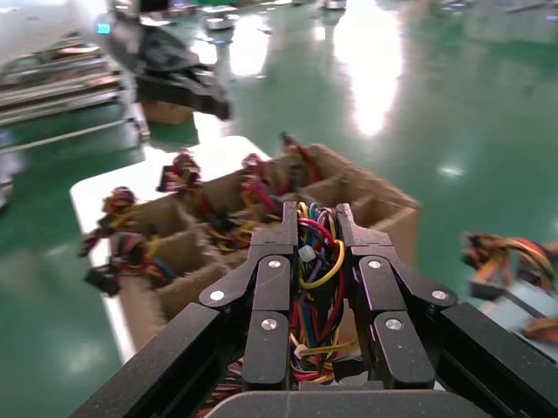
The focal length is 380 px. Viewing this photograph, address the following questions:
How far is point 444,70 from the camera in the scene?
13.622ft

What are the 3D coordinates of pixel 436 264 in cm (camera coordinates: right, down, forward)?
(81.3, 28.5, 193.0)

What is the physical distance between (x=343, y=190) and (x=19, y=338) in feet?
5.733

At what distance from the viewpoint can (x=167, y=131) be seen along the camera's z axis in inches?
129.76

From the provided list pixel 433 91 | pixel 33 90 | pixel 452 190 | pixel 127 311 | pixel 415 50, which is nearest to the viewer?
pixel 127 311

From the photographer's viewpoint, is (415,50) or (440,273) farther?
(415,50)

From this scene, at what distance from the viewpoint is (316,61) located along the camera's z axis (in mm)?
4631

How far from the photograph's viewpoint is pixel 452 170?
102.23 inches

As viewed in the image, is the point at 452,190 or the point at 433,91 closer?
the point at 452,190

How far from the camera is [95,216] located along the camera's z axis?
3.391 ft

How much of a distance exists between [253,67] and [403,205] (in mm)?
4351

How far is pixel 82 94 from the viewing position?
2830 millimetres

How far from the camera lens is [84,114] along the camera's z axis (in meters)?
3.623

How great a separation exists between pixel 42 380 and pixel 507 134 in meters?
3.360

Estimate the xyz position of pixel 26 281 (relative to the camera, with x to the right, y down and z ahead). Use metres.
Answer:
(-1.289, 0.373, 1.970)

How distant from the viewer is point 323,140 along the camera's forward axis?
9.929 feet

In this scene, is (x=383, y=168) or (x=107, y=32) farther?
(x=383, y=168)

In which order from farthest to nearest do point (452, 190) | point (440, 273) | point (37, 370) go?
point (452, 190) → point (440, 273) → point (37, 370)

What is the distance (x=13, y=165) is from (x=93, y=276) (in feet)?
10.129

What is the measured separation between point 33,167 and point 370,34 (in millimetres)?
4645

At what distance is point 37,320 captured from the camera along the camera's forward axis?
177.5cm

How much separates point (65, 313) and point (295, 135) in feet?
6.752

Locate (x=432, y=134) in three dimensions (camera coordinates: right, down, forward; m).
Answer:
(1.241, -0.601, 3.020)
